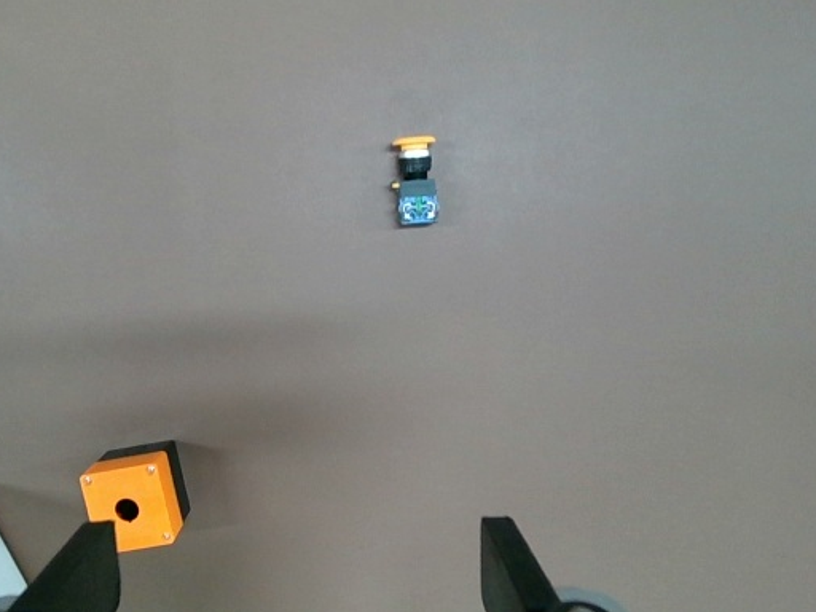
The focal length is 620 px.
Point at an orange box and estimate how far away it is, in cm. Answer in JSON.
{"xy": [136, 490], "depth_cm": 54.7}
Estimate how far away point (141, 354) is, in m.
0.595
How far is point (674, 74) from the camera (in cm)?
55.1
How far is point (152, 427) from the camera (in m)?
0.604
